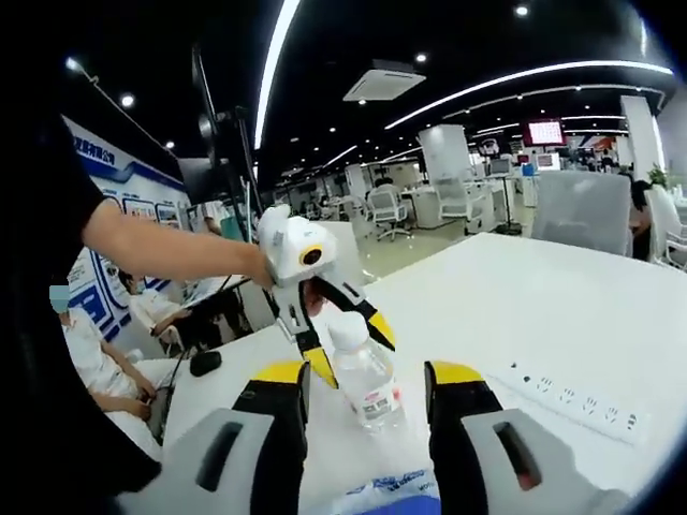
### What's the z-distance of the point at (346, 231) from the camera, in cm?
approx. 213.4 cm

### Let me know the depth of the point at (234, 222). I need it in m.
approx. 1.367 m

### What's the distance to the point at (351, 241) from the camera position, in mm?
approx. 2171 mm

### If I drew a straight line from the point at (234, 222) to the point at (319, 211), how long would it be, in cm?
approx. 381.5 cm

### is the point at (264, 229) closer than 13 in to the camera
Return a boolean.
true

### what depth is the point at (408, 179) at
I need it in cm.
approx. 496.3 cm

